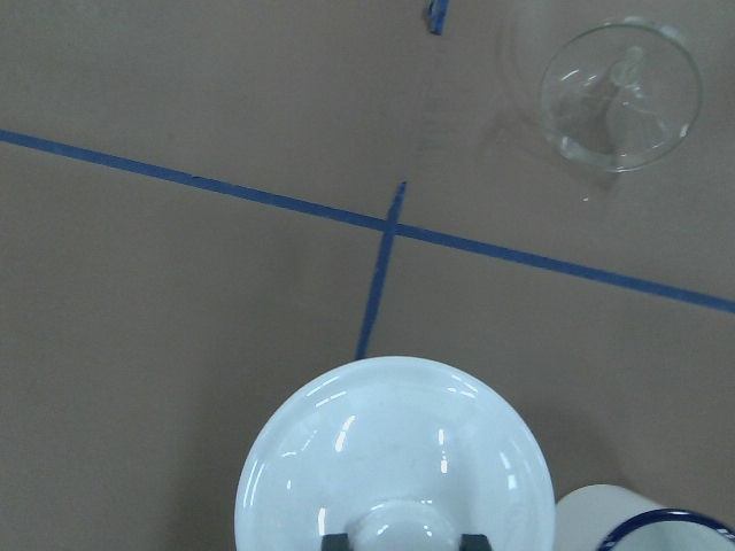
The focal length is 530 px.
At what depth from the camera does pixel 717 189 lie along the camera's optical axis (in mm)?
429

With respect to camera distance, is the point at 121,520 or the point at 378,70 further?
the point at 378,70

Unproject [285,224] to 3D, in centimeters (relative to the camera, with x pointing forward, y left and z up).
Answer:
(42.6, 6.6, 4.3)

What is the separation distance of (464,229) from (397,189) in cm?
6.2

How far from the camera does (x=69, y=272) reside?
42.2 cm

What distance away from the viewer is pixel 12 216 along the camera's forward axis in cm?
42.9

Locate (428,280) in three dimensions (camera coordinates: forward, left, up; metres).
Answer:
(0.418, -0.048, -0.002)

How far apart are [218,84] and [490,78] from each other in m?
0.23

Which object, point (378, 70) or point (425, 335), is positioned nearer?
point (425, 335)

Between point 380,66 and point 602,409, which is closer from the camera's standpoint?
point 602,409

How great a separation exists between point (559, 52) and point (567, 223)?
148mm

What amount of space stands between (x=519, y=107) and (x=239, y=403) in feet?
1.07

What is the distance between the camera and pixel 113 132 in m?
0.44

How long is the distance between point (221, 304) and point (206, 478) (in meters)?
0.13

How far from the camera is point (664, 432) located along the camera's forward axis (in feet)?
1.31

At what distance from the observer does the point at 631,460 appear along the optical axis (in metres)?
0.40

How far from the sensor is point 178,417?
40.6cm

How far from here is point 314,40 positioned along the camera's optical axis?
45.0 centimetres

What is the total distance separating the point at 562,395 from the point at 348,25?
1.140 feet

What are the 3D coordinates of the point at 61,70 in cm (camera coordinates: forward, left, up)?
(44.8, 25.8, 17.5)

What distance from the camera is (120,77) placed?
1.466 feet
